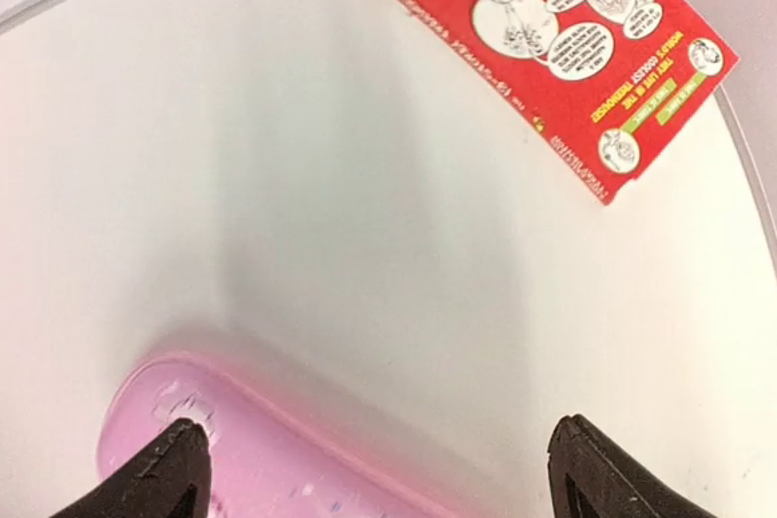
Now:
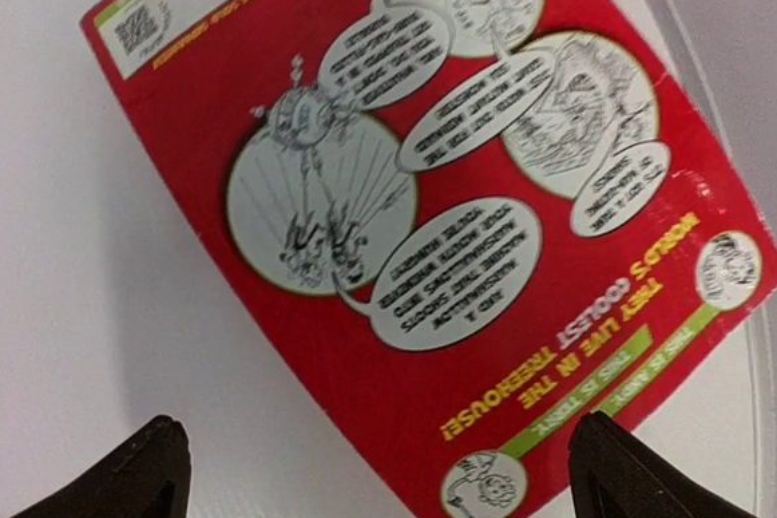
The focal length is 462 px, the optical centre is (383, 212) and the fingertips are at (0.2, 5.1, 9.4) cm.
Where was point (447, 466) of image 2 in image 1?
[598, 135]
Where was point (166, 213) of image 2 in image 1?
[423, 40]
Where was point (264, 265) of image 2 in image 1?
[496, 47]
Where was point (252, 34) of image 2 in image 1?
out of view
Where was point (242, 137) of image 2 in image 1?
out of view
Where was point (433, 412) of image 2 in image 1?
[585, 108]
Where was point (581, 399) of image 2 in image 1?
[651, 107]
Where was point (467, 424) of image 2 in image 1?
[602, 115]
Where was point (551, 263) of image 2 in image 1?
[620, 47]
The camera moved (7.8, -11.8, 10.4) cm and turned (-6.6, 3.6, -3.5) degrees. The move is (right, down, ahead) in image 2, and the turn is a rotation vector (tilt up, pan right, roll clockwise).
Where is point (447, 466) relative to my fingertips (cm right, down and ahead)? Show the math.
Match in image 1: (598, 135)
Lens distortion: too large to triangulate
Depth ~ 10.3 cm
Right of the camera ~ 1.6 cm
Down from the camera ~ 6.3 cm
From the fingertips = (right, down, depth) - fingertips = (1.6, 6.3, 10.3) - (0.2, 5.1, 9.4) = (1.4, 1.2, 0.9) cm
Would closing now pinch that exact spot? maybe
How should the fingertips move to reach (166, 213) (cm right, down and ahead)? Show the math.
Match in image 1: (423, 40)
Lens distortion: too large to triangulate
Depth ~ 12.4 cm
Right of the camera ~ -6.3 cm
Down from the camera ~ 0.0 cm
From the fingertips = (right, down, depth) - fingertips = (-6.3, 0.0, 12.4) - (0.2, 5.1, 9.4) = (-6.5, -5.1, 3.0) cm
Would closing now pinch that exact spot? no
